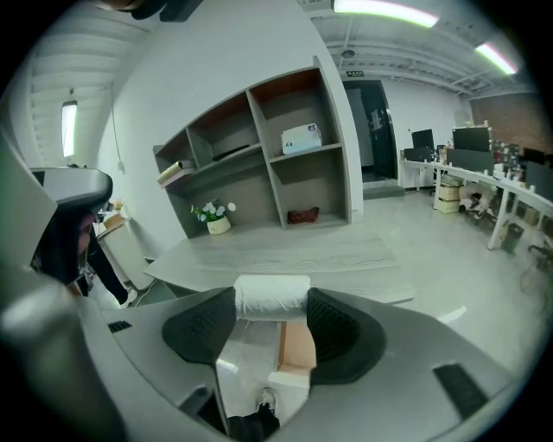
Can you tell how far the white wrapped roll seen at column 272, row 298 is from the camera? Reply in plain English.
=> The white wrapped roll seen at column 272, row 298 sits about 3.6 inches away.
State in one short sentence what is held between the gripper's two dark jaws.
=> A white roll is held between the gripper's jaws.
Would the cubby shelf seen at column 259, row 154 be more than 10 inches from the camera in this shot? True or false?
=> true
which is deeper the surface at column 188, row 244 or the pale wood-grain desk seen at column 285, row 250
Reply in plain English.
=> My answer is the surface at column 188, row 244.
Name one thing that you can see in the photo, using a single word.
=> Shelf
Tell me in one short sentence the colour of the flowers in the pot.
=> The flowers in the pot are white.
